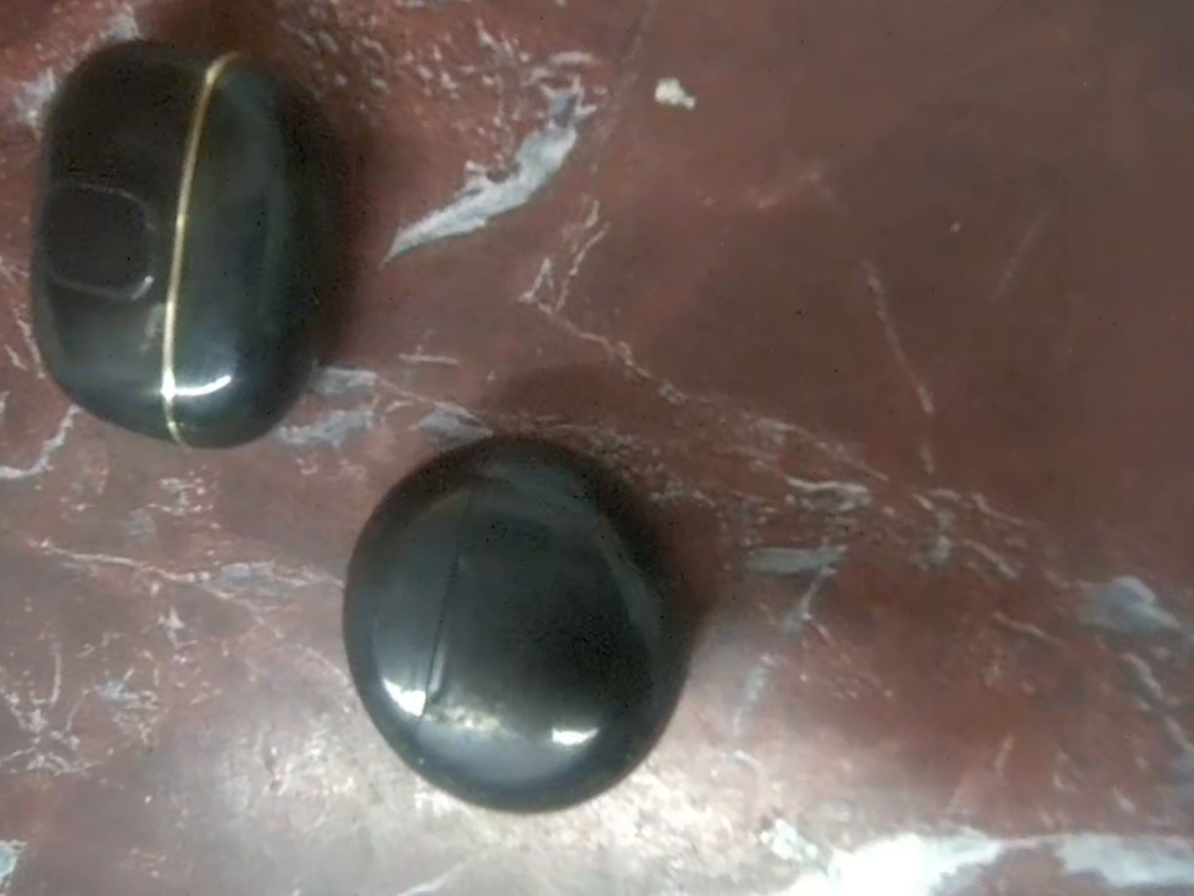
> Say the depth of the round black case located at x=513, y=621. Measure in centimetres.
13.1
> Across, is the round black case located at x=513, y=621 bigger than 3.5 cm? (yes/no)
Yes
> To grasp the squarish gold-lined black case located at x=184, y=247, what opening width is needed, in centimetres?
4.2
